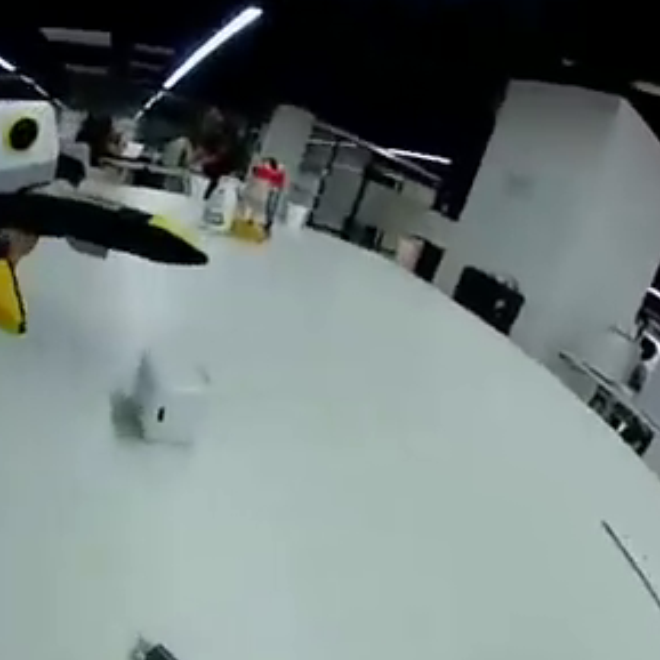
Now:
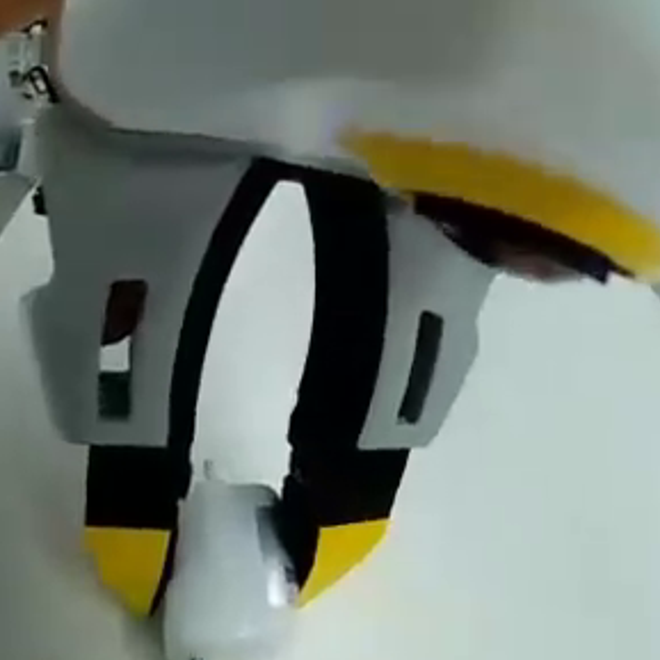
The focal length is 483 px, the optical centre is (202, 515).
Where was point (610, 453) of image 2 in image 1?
[441, 414]
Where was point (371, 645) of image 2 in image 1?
[255, 455]
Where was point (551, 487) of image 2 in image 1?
[383, 418]
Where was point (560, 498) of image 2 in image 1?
[391, 424]
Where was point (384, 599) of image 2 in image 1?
[262, 440]
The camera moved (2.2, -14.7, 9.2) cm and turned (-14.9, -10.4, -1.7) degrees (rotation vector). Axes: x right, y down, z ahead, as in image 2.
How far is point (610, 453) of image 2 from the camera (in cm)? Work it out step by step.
Same point in image 1: (441, 414)
Lens distortion: too large to triangulate
Estimated depth ≈ 24.4 cm
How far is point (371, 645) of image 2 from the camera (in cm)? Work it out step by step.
Same point in image 1: (255, 455)
Lens distortion: too large to triangulate
Estimated depth ≈ 15.6 cm
